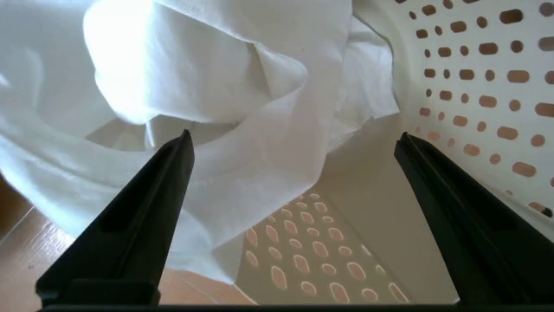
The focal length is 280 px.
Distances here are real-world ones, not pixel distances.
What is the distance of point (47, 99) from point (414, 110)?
477 mm

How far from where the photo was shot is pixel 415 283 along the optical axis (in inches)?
11.70

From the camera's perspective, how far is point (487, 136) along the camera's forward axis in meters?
0.351

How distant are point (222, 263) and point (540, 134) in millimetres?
352

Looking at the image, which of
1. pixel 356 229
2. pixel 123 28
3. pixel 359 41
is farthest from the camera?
pixel 359 41

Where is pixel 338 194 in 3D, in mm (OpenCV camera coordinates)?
(101, 60, 443)

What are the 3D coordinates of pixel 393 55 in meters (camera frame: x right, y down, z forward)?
(0.198, -0.167, 0.461)

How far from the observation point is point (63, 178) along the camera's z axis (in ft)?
0.511

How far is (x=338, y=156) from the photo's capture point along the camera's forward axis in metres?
0.496

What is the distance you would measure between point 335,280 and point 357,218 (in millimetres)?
120

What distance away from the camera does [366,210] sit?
15.76 inches

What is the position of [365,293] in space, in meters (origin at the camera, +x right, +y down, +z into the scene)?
(0.094, 0.141, 0.286)

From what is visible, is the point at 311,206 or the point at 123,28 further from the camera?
the point at 311,206

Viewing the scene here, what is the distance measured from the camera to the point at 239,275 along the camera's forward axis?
0.757 feet

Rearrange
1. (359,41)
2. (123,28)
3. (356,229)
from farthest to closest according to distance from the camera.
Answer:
1. (359,41)
2. (356,229)
3. (123,28)

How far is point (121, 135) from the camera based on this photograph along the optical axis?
201 millimetres

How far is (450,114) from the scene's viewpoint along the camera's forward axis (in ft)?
1.323

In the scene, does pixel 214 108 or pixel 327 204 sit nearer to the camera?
pixel 214 108

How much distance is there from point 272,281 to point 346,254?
0.386 ft

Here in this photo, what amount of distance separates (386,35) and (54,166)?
0.466m

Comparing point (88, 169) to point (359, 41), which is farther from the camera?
point (359, 41)

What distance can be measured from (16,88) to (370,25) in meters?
0.454

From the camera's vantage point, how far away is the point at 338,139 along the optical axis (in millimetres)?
491
